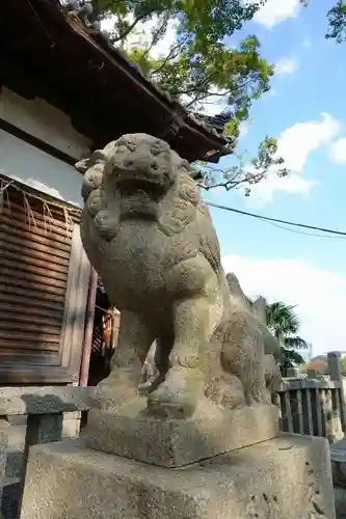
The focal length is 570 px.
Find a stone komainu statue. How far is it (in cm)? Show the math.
Location: (167, 281)
Opposite edges: (115, 140), (219, 404)
Apparent size = sqrt((219 - 115)**2 + (404 - 140)**2) = 284 px
True size ~ 85.7 cm
Distance = focal length * true size / apparent size = 570 * 85.7 / 284 = 172.0 cm
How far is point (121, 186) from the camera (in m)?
1.72
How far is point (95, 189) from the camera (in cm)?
177.7
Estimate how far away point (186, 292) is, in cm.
172.4
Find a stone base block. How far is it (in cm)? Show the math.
Location: (179, 433)
Opposite edges: (87, 437), (276, 429)
Apparent size = sqrt((276 - 87)**2 + (437 - 429)**2) = 189 px
True size ~ 53.6 cm
Distance = focal length * true size / apparent size = 570 * 53.6 / 189 = 161.7 cm
